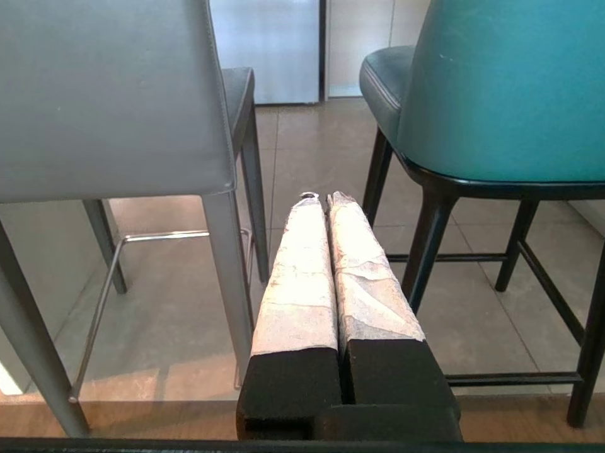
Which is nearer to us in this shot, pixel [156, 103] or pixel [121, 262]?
pixel [156, 103]
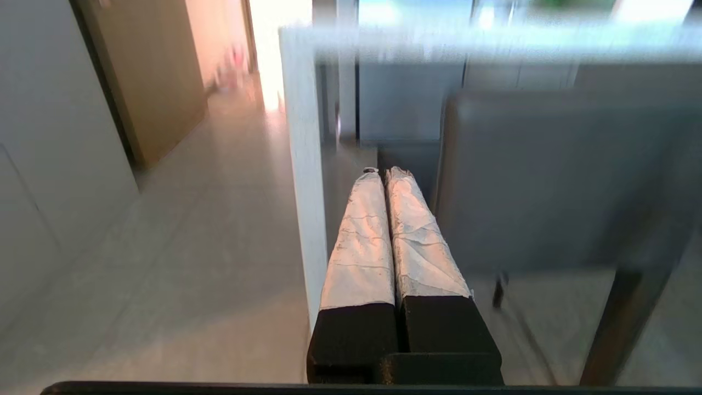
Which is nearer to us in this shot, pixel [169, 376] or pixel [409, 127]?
pixel [169, 376]
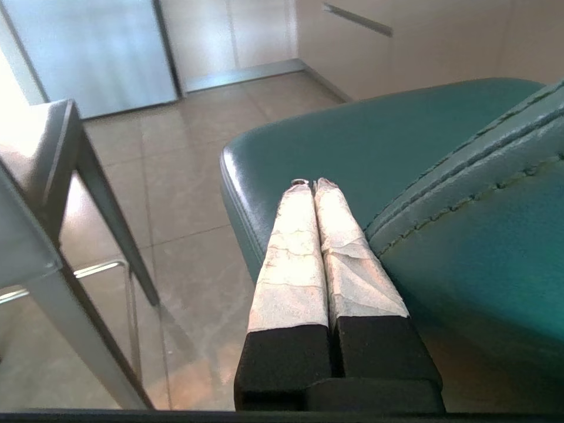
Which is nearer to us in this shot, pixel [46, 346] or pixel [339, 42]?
pixel [46, 346]
